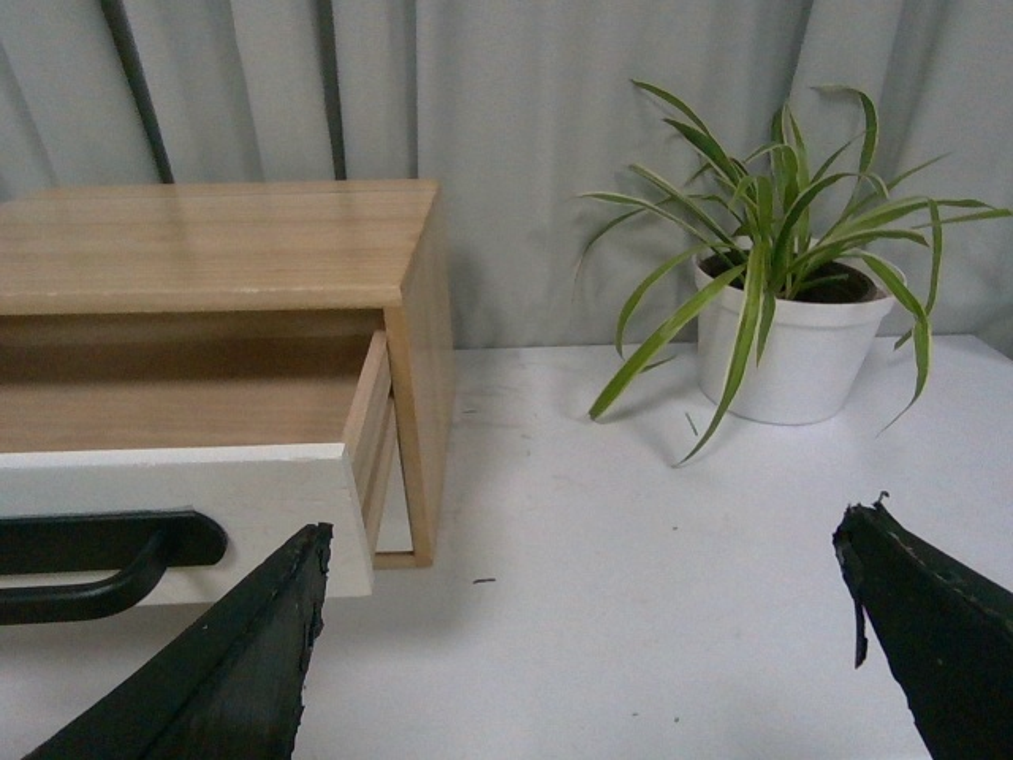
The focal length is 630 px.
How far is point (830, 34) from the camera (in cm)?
52.9
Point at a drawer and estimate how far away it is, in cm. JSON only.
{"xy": [250, 420], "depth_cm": 37.1}
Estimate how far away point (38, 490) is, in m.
0.233
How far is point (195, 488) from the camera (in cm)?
23.9
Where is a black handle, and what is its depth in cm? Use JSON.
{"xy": [174, 539], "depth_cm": 24.8}
